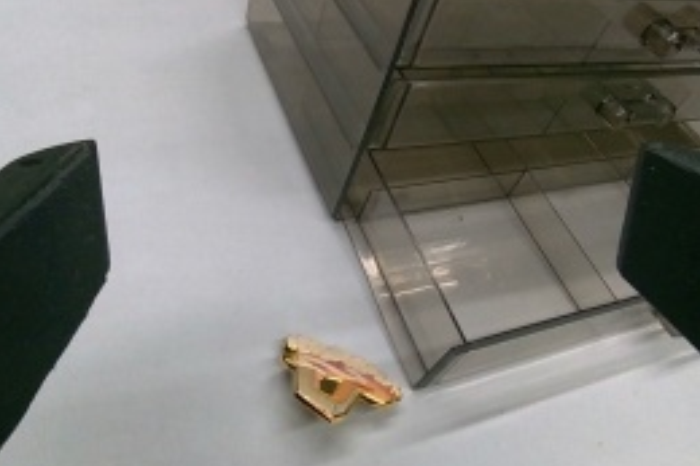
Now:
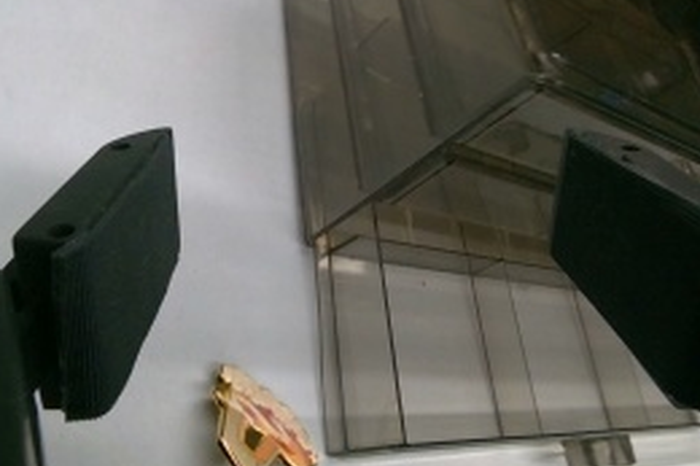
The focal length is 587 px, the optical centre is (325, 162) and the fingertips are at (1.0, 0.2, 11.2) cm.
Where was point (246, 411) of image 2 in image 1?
[317, 367]
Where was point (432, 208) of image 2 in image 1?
[434, 140]
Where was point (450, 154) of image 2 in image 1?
[408, 78]
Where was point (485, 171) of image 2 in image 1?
[463, 83]
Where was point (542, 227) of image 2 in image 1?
[555, 122]
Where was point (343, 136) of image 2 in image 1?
[326, 114]
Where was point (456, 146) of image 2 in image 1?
[409, 70]
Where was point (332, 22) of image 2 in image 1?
[290, 31]
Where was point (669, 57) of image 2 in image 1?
out of view
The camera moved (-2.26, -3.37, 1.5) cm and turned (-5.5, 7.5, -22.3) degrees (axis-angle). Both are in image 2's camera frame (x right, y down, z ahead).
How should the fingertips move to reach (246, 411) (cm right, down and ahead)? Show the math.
Match in image 1: (317, 367)
Lens distortion: small
Without the rotation = (317, 367) rotated by (5.5, -7.5, 22.3) degrees = (176, 277)
Shift in y = 277 - 411 = -134 px
Pixels from centre = 277 - 162 = 115 px
Depth = (focal length * move down - pixels from centre * move ahead) / shift = (587 * (-3.37) - 115 * 1.5) / (-134) = (-1978.19 - 172.5) / (-134) = -2150.69 / (-134) = 16.0 cm
Right of the camera = (x - centre x) * depth / focal length = (246 - 325) * 16.0 / 587 = -2.2 cm
Down from the camera = (y - centre y) * depth / focal length = (411 - 162) * 16.0 / 587 = 6.8 cm
Offset = (right, down, depth) - fingertips = (-2.2, 6.8, 16.0) - (1.0, 0.2, 11.2) = (-3.2, 6.6, 4.8) cm
Would the fingertips close on that exact spot? no
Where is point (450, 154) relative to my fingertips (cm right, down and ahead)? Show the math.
Match in image 1: (408, 78)
Lens distortion: small
Without the rotation = (408, 78) rotated by (5.5, -7.5, 22.3) degrees = (370, 46)
Shift in y = 46 - 154 = -108 px
Pixels from centre = 46 - 162 = -116 px
Depth = (focal length * move down - pixels from centre * move ahead) / shift = (587 * (-3.37) - (-116) * 1.5) / (-108) = (-1978.19 - (-174)) / (-108) = -1804.19 / (-108) = 16.7 cm
Right of the camera = (x - centre x) * depth / focal length = (450 - 325) * 16.7 / 587 = 3.6 cm
Down from the camera = (y - centre y) * depth / focal length = (154 - 162) * 16.7 / 587 = -0.2 cm
Offset = (right, down, depth) - fingertips = (3.6, -0.2, 16.7) - (1.0, 0.2, 11.2) = (2.6, -0.4, 5.5) cm
Would the fingertips close on that exact spot? no
